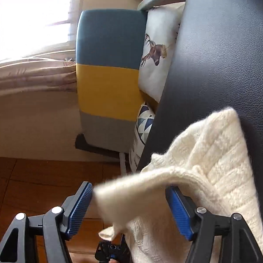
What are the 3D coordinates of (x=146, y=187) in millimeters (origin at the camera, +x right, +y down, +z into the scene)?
(14, 49, 110)

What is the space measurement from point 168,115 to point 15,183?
6.296 feet

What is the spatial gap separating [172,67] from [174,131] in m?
0.129

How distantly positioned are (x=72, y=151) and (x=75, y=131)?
1.048 feet

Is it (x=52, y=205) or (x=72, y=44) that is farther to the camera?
(x=52, y=205)

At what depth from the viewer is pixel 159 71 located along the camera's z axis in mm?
523

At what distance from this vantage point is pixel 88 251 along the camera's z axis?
869mm

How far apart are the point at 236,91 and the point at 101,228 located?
57.97 inches

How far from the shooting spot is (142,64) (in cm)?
60.8

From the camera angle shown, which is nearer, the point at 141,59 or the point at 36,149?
the point at 141,59

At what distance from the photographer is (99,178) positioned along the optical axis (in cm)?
150.8

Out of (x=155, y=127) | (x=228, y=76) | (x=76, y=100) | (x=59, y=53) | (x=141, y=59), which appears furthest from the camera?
(x=76, y=100)

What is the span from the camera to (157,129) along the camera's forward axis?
0.327 meters

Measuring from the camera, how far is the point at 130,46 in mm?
642

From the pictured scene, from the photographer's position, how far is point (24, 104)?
988 millimetres

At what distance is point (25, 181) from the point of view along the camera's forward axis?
4.026 ft

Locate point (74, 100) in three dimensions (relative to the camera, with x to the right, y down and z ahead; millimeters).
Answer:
(-504, -286, 1117)
